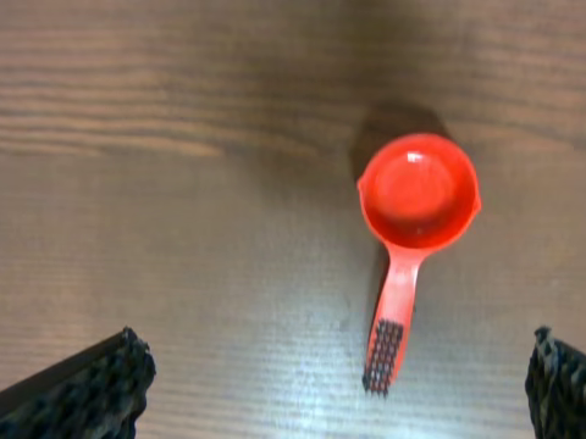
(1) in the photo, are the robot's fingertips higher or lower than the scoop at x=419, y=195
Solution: In the photo, the robot's fingertips appear lower than the scoop at x=419, y=195.
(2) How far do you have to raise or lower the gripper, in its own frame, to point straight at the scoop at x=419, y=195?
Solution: You'd move 2cm down.
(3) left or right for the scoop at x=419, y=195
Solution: Looks like right.
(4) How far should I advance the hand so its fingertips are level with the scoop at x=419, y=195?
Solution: 15cm from the fingertips.
